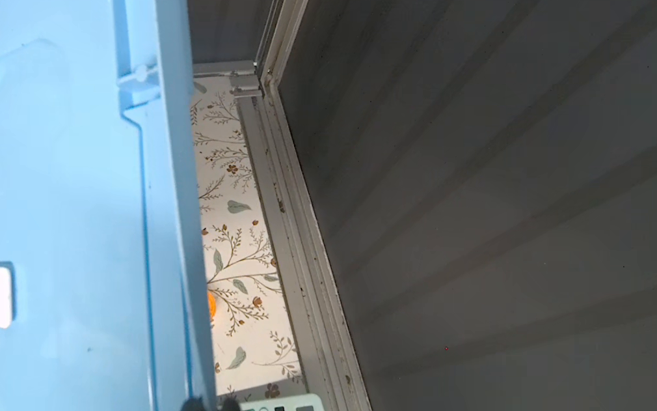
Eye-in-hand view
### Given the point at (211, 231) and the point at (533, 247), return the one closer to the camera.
point at (533, 247)

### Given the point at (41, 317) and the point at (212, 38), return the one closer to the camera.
point at (41, 317)

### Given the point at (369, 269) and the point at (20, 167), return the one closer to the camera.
point at (20, 167)

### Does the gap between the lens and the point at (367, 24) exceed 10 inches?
Yes

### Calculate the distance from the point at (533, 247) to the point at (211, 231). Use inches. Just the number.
13.9

